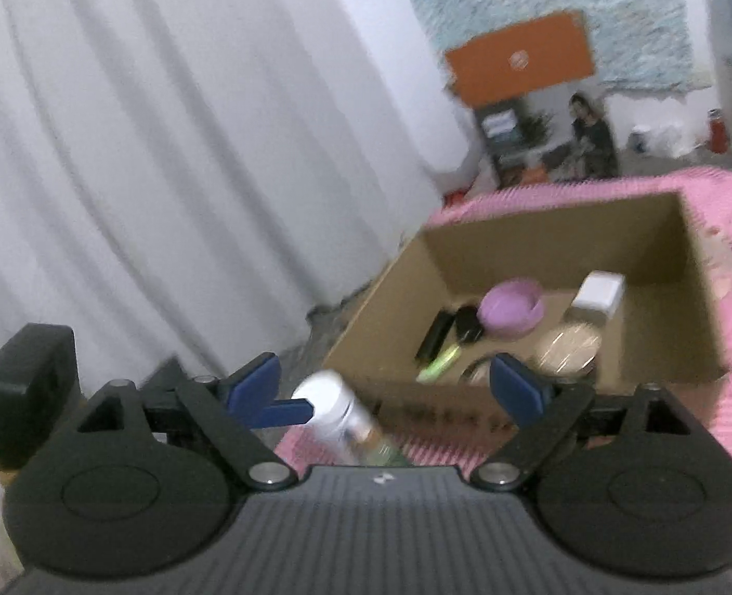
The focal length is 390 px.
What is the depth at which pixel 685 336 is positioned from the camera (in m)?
0.287

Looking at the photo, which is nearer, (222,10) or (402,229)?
(222,10)

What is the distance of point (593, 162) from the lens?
1.131 meters

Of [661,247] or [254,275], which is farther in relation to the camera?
[254,275]

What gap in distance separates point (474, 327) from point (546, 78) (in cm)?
98.8

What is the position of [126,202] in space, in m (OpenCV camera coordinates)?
(-0.804, -0.304, 1.096)

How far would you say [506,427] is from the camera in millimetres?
290

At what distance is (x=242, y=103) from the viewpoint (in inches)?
51.58

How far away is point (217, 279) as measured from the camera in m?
1.346

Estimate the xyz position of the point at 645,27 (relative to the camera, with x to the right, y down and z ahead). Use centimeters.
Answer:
(121.7, -116.9, 105.5)

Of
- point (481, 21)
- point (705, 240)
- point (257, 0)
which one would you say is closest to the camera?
point (705, 240)

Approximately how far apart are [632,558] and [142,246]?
1370mm

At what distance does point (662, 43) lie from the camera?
1.056 metres

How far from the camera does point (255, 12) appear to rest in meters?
1.272

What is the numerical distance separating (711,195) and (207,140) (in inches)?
57.65

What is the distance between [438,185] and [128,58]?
1.425 m

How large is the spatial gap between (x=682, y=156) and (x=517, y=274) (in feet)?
5.400

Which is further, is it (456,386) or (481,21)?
(481,21)

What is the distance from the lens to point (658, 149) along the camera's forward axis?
137.5 centimetres

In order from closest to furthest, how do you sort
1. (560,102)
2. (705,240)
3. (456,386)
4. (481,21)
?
(456,386) → (705,240) → (560,102) → (481,21)

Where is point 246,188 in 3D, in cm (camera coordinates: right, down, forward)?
(-45.5, -40.9, 138.6)

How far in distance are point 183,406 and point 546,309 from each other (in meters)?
0.440

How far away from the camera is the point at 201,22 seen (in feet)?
3.717
